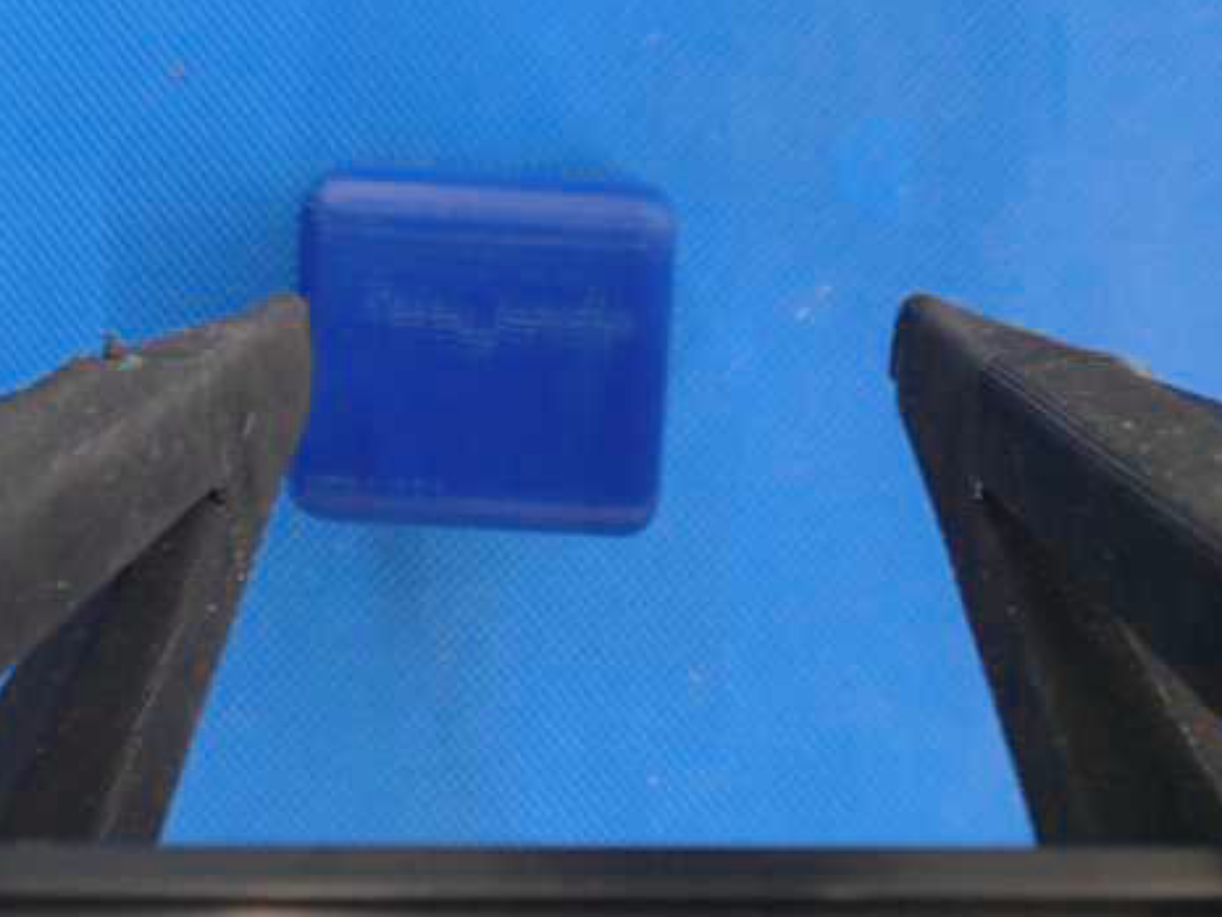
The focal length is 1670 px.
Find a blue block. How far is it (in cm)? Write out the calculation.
Location: (490, 319)
Endpoints: (314, 344), (663, 362)
Span in the image = sqrt((663 - 314)**2 + (362 - 344)**2) = 349 px
Actual span ~ 3.5 cm
Distance from the camera = focal length * actual span / span in the image = 1670 * 3.5 / 349 = 16.7 cm
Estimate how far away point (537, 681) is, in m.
0.213
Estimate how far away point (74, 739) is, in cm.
12.9
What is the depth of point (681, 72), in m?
0.209
